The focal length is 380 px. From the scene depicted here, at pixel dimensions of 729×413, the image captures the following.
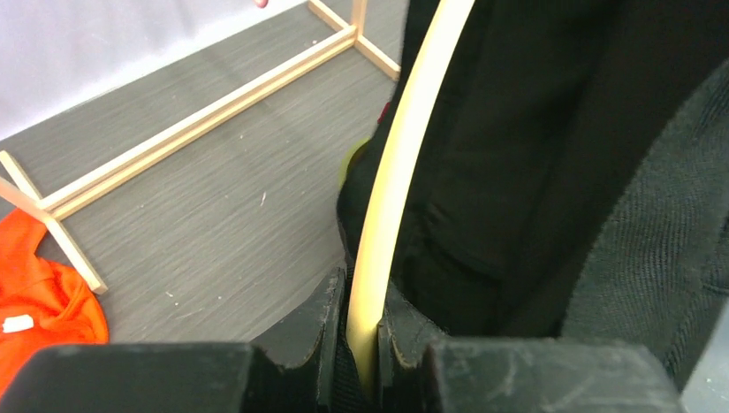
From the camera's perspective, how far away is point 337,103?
697 millimetres

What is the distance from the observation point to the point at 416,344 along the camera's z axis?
0.249ft

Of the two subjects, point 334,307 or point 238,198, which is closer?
point 334,307

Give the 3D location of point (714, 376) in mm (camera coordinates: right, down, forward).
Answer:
(457, 222, 494)

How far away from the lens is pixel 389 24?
0.81 meters

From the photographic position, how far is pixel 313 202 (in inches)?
23.67

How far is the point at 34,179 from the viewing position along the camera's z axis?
56.4 cm

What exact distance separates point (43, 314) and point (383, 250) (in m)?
0.54

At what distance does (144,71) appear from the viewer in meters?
0.67

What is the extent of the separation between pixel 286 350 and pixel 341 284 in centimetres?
4.7

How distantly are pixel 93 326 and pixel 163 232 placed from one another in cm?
14.7

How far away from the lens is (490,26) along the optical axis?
180 millimetres

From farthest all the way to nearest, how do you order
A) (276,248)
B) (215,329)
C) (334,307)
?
(276,248)
(215,329)
(334,307)

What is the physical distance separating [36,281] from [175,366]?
587 mm

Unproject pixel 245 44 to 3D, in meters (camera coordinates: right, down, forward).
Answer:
(-0.229, -0.311, 0.733)

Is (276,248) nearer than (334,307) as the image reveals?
No

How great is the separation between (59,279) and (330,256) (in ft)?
1.16

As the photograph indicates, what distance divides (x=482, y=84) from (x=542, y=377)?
0.18 m

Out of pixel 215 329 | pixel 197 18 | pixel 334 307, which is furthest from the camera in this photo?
pixel 197 18

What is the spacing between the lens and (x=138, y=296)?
1.665 ft

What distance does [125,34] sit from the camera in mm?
621

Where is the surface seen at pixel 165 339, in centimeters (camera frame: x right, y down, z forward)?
(-25.8, 17.2, 48.8)

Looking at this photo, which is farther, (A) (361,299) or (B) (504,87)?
(B) (504,87)
